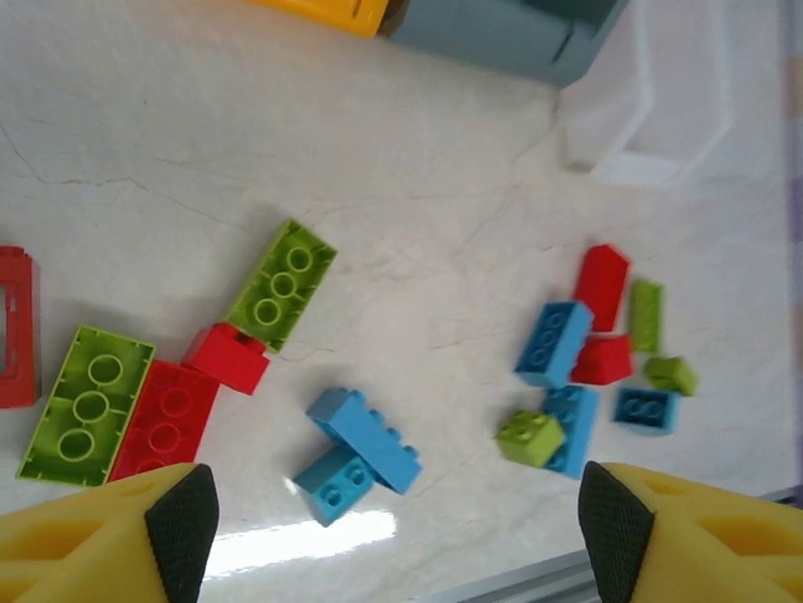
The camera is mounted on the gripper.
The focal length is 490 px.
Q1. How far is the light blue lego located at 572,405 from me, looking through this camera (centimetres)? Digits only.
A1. 35.1

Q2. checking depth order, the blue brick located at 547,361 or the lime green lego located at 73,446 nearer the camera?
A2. lime green lego

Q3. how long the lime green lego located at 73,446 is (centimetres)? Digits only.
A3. 6.1

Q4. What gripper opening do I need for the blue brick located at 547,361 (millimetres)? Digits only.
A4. 36

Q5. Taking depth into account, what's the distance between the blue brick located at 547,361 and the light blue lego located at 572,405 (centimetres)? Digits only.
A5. 4.1

